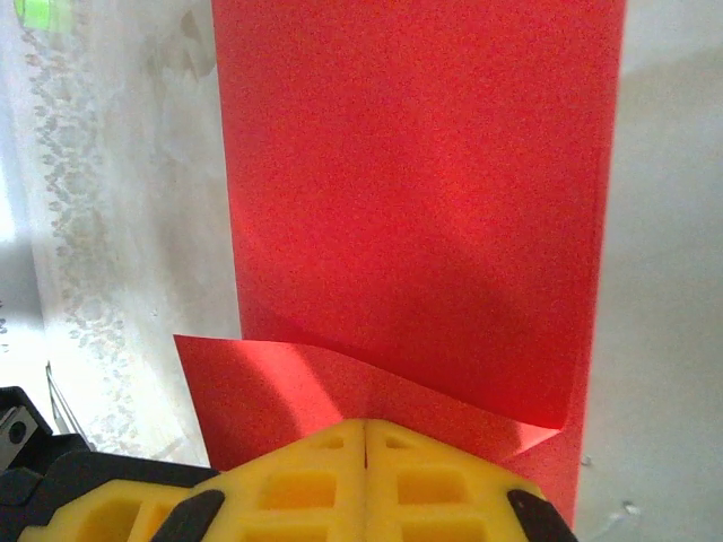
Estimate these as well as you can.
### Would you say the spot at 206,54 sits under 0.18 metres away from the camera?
Yes.

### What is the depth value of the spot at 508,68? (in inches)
It's roughly 2.5 inches from the lens.

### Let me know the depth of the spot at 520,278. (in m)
0.066 metres or so.

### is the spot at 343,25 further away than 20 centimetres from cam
No.

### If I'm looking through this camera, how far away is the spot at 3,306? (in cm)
I'd say 55.5 centimetres.

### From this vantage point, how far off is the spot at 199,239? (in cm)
15.2 centimetres or so.

